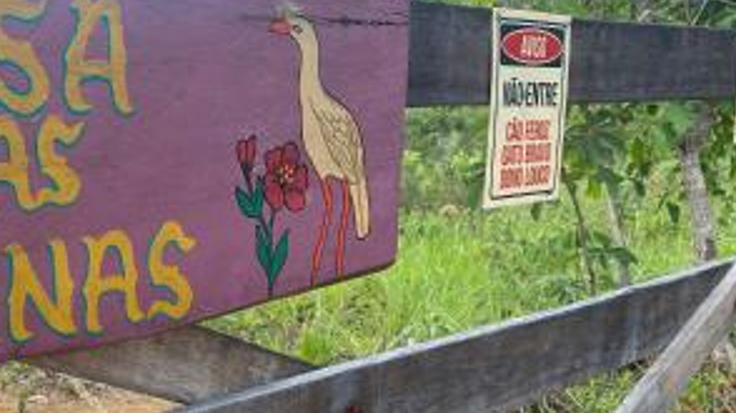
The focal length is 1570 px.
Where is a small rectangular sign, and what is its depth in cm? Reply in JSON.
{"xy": [526, 106], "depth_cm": 239.6}
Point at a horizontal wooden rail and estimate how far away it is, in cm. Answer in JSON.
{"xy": [589, 66], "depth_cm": 252.0}
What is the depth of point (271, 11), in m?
1.99
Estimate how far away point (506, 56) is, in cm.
233.0
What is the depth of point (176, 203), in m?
1.91
